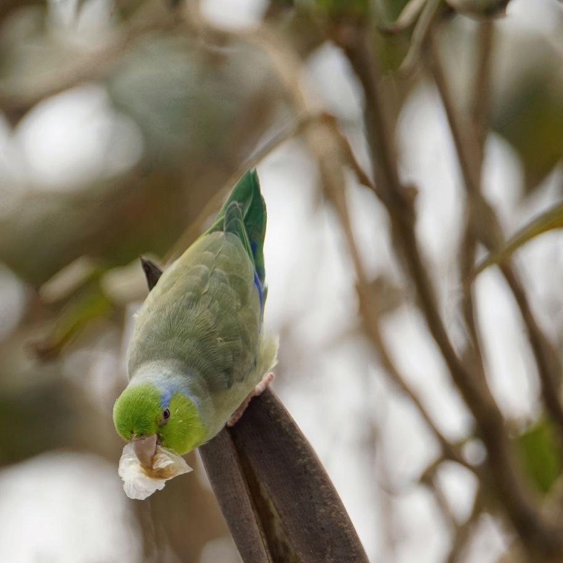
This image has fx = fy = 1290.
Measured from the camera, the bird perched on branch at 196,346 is 42.7 centimeters away.
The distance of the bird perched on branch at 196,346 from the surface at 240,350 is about 1.5 centimeters.
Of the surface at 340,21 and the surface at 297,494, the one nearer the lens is the surface at 297,494.
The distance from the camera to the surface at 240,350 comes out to 43.1 centimeters.
